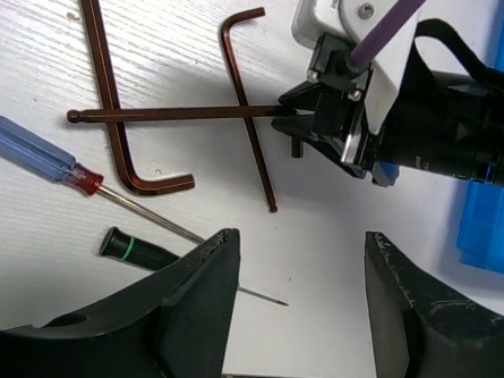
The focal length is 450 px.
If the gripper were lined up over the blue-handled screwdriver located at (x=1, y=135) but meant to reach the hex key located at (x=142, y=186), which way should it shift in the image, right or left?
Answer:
right
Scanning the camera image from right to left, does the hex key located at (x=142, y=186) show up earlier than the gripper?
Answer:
no
